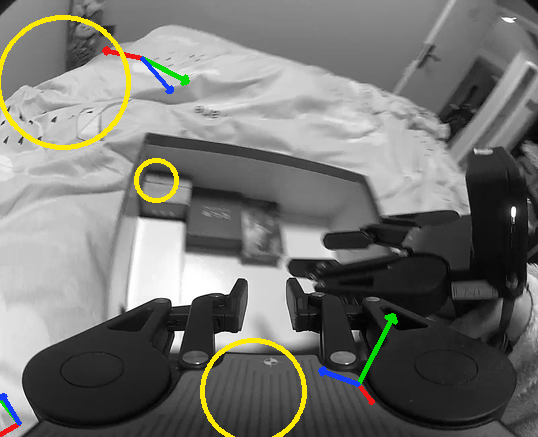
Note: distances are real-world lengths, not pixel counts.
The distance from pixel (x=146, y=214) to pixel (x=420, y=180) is 26.5 inches.
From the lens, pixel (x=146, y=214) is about 10.4 inches away.
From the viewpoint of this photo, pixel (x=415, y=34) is 49.9 inches away.
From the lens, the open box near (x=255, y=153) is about 10.7 inches away.
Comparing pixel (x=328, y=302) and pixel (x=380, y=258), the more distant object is pixel (x=380, y=258).
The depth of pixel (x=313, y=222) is 15.5 inches.
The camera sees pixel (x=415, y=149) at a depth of 31.8 inches.
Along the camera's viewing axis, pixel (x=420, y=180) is 24.0 inches out.
